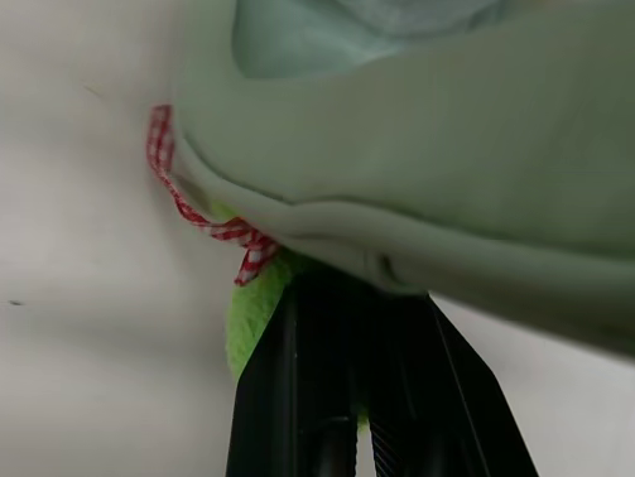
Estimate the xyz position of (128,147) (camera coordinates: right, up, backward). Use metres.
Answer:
(-0.041, 0.020, -0.105)

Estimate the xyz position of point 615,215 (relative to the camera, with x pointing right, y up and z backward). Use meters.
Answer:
(0.040, 0.003, -0.068)

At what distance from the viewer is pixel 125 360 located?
0.366ft

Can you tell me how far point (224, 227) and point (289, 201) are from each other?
0.035 meters

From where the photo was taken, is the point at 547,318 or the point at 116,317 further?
the point at 116,317

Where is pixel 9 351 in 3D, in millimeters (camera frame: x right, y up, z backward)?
(-63, -23, -101)

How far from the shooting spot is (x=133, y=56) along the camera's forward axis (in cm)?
10.4

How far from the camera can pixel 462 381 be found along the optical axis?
69 mm

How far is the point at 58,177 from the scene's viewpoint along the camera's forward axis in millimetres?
101

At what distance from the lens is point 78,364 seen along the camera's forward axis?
4.23 inches

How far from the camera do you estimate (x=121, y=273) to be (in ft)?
0.357

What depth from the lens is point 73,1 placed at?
0.099 metres

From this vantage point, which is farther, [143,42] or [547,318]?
[143,42]

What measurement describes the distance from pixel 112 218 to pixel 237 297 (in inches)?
1.53

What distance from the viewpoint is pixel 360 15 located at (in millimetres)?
107

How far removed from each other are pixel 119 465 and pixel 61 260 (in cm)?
4.9

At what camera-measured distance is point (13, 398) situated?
0.102 m

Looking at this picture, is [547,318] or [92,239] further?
[92,239]

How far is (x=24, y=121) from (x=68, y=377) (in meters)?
0.055
